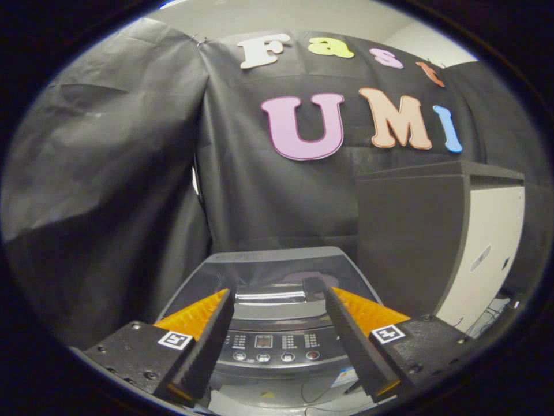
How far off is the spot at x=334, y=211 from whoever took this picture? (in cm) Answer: about 56.8 centimeters
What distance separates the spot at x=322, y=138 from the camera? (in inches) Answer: about 21.5 inches
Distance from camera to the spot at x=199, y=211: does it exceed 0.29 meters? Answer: yes
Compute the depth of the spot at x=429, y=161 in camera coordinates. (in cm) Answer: about 51.7 centimeters
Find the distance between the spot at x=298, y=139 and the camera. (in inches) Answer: about 21.8 inches
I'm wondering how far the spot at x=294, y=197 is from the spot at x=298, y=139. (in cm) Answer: about 20.9 centimeters
